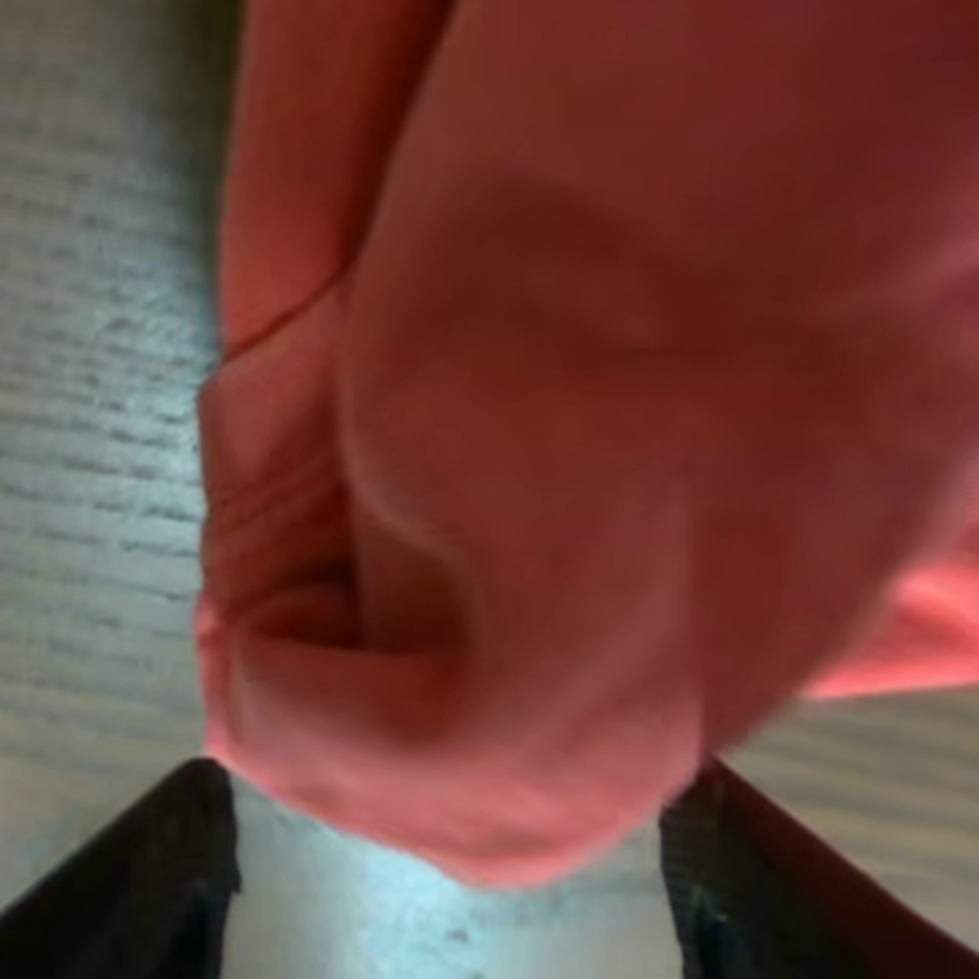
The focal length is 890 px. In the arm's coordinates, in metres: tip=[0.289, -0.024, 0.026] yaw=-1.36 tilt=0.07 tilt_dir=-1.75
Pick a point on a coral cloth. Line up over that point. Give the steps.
Coral cloth: at (760, 390)
Going straight down, the gripper lands at: (439, 801)
Offset right in the picture ≈ 0.030 m
Offset up in the picture ≈ 0.045 m
Picture right, in the arm's axes = (cos(yaw), sin(yaw)) = (cos(-1.36), sin(-1.36)) = (0.209, -0.978)
Picture up, in the arm's axes = (-sin(yaw), cos(yaw)) = (0.978, 0.209)
Move = offset right · picture right + offset up · picture up = 0.030 · (0.209, -0.978) + 0.045 · (0.978, 0.209) = (0.050, -0.020) m
New position = tip + move = (0.289, -0.024) + (0.050, -0.020) = (0.339, -0.044) m
Distance to move = √(0.050² + (-0.020)²) = 0.054 m
Lined up to begin with (within 0.02 m)? 0.054 ≥ 0.02, so no
